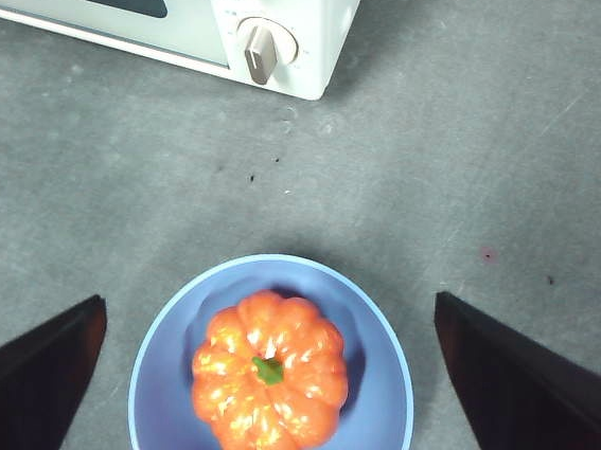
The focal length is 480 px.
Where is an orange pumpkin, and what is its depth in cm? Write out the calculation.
Pixel: (269, 371)
Endpoints: (192, 370), (346, 370)
Apparent size = 346 - 192 = 154 px
True size ≈ 7.5 cm
Distance from the camera = focal length · true size / apparent size = 480 · 7.5 / 154 = 23.4 cm
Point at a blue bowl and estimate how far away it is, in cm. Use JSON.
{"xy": [172, 335], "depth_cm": 25.6}
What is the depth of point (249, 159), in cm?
33.4
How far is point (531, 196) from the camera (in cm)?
30.7
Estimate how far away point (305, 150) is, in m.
0.33
